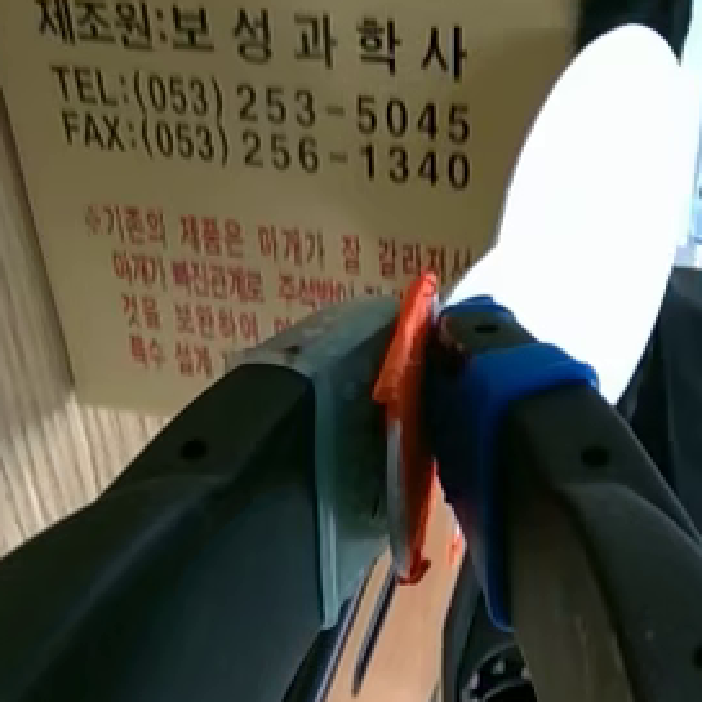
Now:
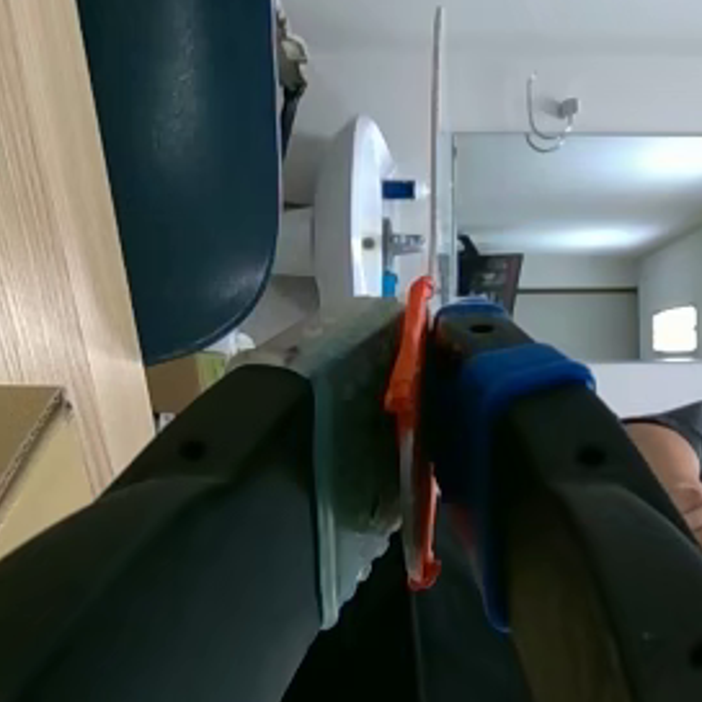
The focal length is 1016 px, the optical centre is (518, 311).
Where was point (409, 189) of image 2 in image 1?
hidden
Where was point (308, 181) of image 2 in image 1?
hidden
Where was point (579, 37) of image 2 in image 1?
out of view
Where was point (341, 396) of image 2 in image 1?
on the gripper
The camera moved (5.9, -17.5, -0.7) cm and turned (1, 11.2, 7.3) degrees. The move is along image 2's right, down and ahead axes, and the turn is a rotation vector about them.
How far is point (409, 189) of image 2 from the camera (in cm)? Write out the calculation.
In image 1: hidden, so can't triangulate
Depth ≈ 263.2 cm
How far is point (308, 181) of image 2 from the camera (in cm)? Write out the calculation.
In image 1: hidden, so can't triangulate
Depth ≈ 263.3 cm
